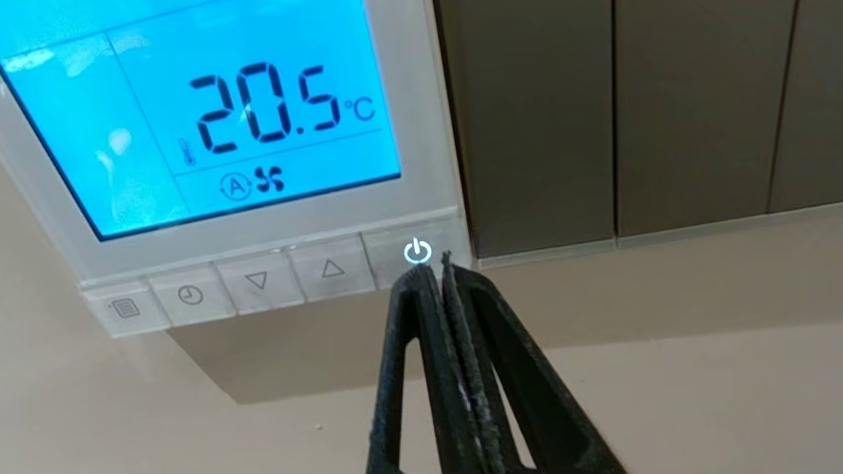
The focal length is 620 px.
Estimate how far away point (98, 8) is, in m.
0.102
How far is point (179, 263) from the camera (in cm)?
13.2
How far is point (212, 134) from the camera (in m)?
0.115
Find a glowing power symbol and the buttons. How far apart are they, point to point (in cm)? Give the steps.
Glowing power symbol: pixel (415, 253), depth ≈ 12.8 cm
Buttons: pixel (263, 282), depth ≈ 13.5 cm
Difference in the image plane ≈ 3.3 cm
Depth difference = 13.5 - 12.8 = 0.7 cm
Straight-line distance = √(difference in the image plane² + depth difference²) = √(3.3² + 0.7²) = 3.4 cm
